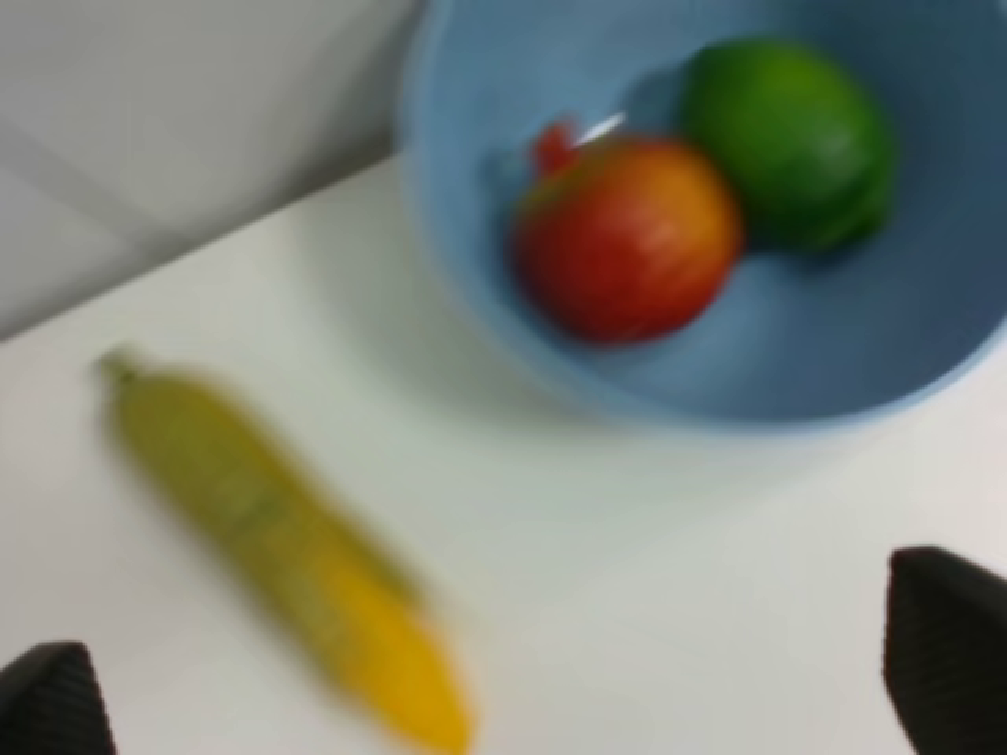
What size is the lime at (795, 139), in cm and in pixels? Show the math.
Physical size: about 8.9 cm
Edge pixels: (726, 43), (865, 236)
Size in pixels = sqrt((865 - 726)^2 + (236 - 43)^2) = 238 px
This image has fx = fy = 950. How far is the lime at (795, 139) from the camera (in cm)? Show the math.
Distance from the camera = focal length * physical size / size in pixels = 950 * 8.9 / 238 = 35.5 cm
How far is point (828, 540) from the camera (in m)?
0.362
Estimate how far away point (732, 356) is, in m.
0.369
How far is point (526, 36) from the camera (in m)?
0.365
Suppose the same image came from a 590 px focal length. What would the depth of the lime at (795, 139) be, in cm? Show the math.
Distance from the camera = focal length * physical size / size in pixels = 590 * 8.9 / 238 = 22.1 cm
